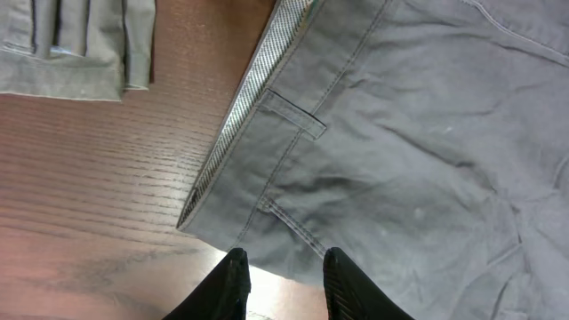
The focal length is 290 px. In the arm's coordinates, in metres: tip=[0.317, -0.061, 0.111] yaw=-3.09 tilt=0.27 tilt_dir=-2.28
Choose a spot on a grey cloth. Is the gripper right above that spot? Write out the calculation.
Grey cloth: pixel (396, 160)
Going straight down, the gripper lands at: (256, 167)
Gap right in the picture ≈ 0.109 m
Gap up in the picture ≈ -0.002 m
Picture right, in the arm's axes = (cos(yaw), sin(yaw)) = (cos(-3.09), sin(-3.09)) = (-0.999, -0.052)
Picture up, in the arm's axes = (-sin(yaw), cos(yaw)) = (0.052, -0.999)
Move = gap right × picture right + gap up × picture up = 0.109 × (-0.999, -0.052) + (-0.002) × (0.052, -0.999) = (-0.109, -0.004) m
New position = tip + move = (0.317, -0.061) + (-0.109, -0.004) = (0.208, -0.065) m
Distance to move = √((-0.109)² + (-0.004)²) = 0.109 m
Lined up (within 0.02 m)? 0.109 ≥ 0.02, so no
